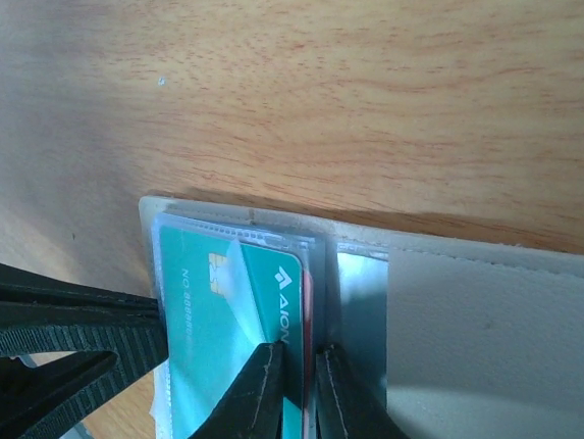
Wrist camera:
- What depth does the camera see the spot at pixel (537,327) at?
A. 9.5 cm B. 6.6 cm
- B
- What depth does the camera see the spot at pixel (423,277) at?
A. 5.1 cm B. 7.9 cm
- B
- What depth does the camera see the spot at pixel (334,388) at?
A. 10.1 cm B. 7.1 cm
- B
